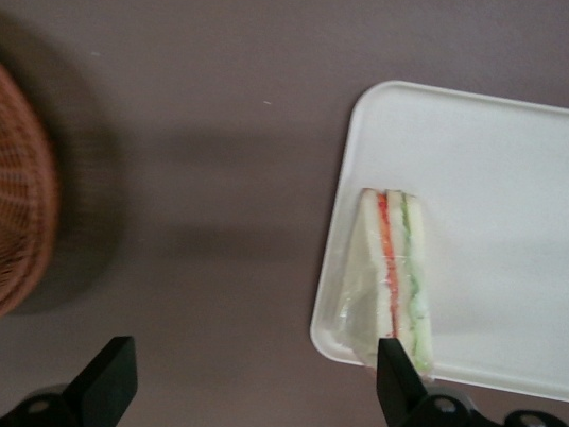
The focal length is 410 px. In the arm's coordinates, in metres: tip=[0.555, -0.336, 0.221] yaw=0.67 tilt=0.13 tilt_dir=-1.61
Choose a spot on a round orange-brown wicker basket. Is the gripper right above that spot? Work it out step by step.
Round orange-brown wicker basket: at (3, 191)
Going straight down, the gripper lands at: (296, 205)
Offset right in the image ≈ -0.265 m
Offset up in the image ≈ 0.013 m
Image right, in the arm's axes = (cos(yaw), sin(yaw)) = (cos(0.67), sin(0.67)) = (0.784, 0.621)
Image up, in the arm's axes = (-sin(yaw), cos(yaw)) = (-0.621, 0.784)
Move = offset right * image right + offset up * image up = -0.265 * (0.784, 0.621) + 0.013 * (-0.621, 0.784) = (-0.216, -0.154) m
Goal = tip + move = (0.555, -0.336) + (-0.216, -0.154) = (0.339, -0.490) m
Length of the move = sqrt((-0.216)^2 + (-0.154)^2) = 0.265 m
Lined up (within 0.02 m)? 0.265 >= 0.02, so no
